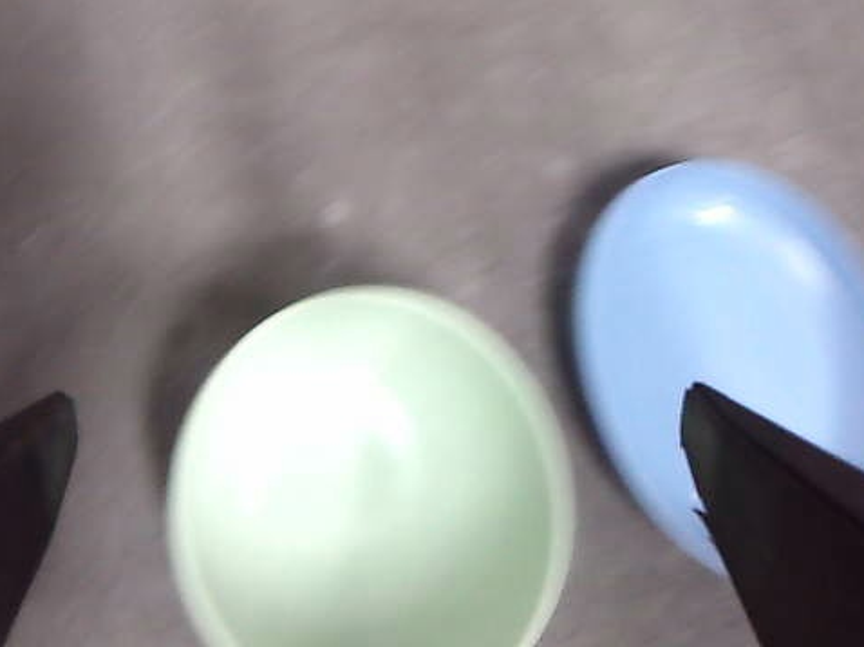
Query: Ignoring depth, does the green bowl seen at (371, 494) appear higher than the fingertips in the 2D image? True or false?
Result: False.
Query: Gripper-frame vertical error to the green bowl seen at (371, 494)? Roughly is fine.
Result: The up/down move of the end effector in its own frame that lines it up with the green bowl seen at (371, 494) is 6 in down.
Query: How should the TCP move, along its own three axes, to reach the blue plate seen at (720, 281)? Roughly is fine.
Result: It's 7 in right, 4 in down and 11 in forward.
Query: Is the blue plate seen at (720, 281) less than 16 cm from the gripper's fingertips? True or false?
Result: false
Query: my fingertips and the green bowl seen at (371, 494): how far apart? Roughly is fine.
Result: 8 in in a straight line.
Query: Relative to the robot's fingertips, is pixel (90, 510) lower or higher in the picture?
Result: Pixel (90, 510) is lower in the picture.
